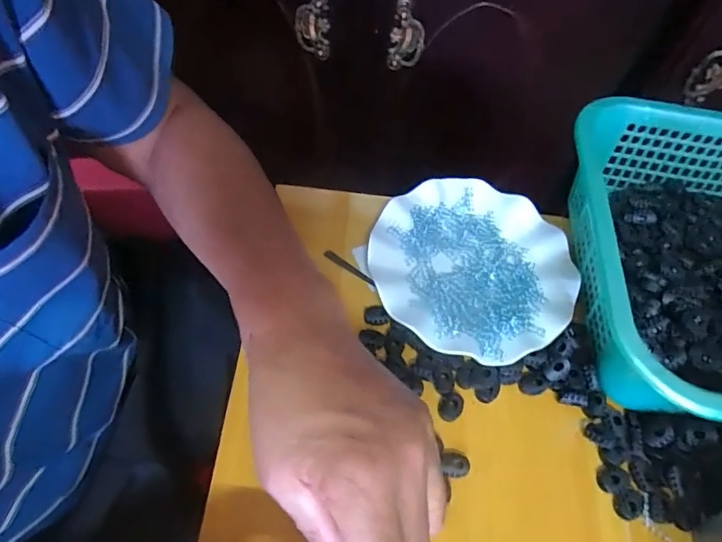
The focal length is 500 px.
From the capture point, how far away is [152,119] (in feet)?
1.08

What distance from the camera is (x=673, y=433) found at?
369 mm

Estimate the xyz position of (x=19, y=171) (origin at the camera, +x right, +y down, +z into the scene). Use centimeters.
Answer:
(-17.6, -5.1, 25.5)

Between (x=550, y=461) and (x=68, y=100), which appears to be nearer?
(x=68, y=100)

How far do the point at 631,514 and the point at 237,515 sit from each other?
0.28 meters

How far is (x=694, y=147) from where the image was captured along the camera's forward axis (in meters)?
0.48

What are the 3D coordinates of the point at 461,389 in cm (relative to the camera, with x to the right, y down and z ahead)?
(8.1, 9.5, 40.0)

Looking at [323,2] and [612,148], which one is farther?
[323,2]

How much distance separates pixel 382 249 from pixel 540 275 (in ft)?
0.47

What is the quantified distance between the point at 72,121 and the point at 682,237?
19.97 inches

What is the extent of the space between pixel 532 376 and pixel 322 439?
0.26 m

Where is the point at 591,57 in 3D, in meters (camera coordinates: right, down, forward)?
(0.271, -0.250, 0.586)

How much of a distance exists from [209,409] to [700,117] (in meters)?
0.54

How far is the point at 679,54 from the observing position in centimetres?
56.0

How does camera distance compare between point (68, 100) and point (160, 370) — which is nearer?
point (68, 100)

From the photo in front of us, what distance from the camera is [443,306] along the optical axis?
42.6cm

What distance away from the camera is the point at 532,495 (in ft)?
1.22

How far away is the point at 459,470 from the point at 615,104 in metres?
0.35

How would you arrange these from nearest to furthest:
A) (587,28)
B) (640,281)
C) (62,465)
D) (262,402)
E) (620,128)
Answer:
(262,402), (62,465), (640,281), (620,128), (587,28)

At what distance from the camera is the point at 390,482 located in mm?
199

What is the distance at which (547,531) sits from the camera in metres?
0.36

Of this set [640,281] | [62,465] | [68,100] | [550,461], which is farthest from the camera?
[640,281]

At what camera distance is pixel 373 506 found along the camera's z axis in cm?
19.3
